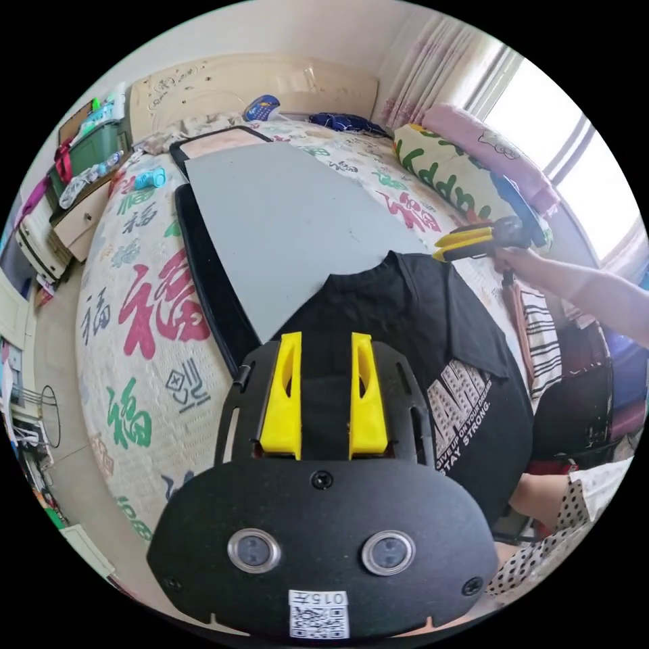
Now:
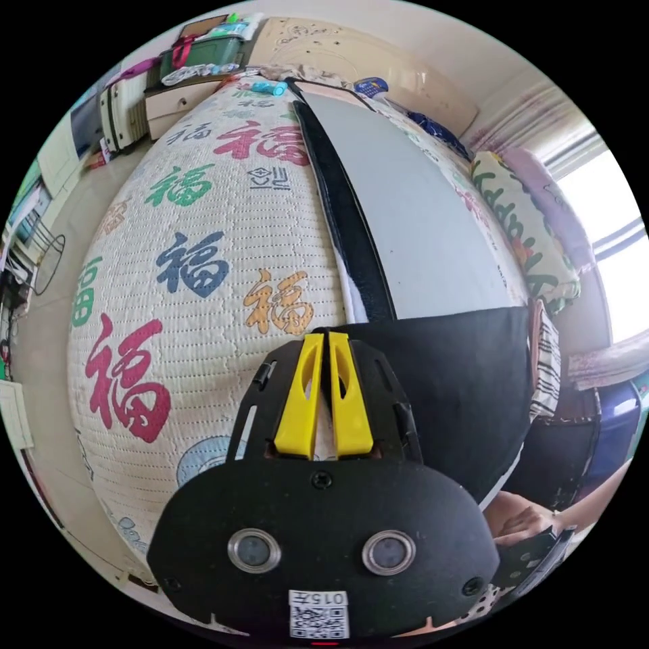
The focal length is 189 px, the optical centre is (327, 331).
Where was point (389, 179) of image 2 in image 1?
[305, 282]
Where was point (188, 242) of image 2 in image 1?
[177, 485]
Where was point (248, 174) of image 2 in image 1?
[168, 387]
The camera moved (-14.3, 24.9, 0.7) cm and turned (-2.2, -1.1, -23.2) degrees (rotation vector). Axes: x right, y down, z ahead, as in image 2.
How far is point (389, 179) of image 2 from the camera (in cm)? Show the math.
Match in image 1: (305, 282)
Lens distortion: too large to triangulate
Depth by eye ≈ 35.6 cm
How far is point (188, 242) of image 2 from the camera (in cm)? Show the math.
Match in image 1: (177, 485)
Lens distortion: too large to triangulate
Depth by eye ≈ 19.5 cm
